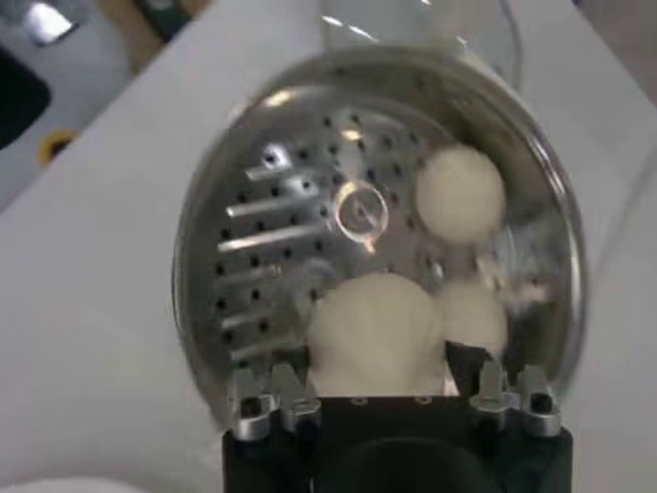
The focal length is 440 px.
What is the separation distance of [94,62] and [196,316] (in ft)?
2.65

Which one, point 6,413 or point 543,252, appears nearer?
point 543,252

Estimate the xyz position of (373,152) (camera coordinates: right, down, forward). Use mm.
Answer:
(37, -76, 355)

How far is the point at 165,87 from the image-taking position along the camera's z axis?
1.500 ft

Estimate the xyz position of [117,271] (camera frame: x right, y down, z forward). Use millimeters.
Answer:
(-198, 24, 428)

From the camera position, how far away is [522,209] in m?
0.37

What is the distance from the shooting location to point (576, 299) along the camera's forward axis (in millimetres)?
317

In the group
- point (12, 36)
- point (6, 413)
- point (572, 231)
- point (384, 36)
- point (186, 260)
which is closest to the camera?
point (186, 260)

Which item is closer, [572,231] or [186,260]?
[186,260]

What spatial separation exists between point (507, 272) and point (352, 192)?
15.4 cm

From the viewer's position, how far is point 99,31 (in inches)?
35.84

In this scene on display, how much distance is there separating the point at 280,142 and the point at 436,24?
0.29 m

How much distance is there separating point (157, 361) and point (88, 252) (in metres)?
0.12

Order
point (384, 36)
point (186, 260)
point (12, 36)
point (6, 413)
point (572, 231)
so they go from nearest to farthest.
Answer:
point (186, 260) → point (572, 231) → point (6, 413) → point (384, 36) → point (12, 36)

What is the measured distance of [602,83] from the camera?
25.51 inches

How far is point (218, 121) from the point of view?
1.544ft

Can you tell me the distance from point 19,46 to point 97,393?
0.78m

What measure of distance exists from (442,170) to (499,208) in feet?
0.18

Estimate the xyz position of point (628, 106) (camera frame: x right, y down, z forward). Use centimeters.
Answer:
(47.3, -22.0, 66.0)

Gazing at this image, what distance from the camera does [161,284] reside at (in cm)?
43.8

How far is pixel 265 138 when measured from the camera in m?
0.33

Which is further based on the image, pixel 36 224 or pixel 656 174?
pixel 656 174

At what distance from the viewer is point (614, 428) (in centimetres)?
46.1
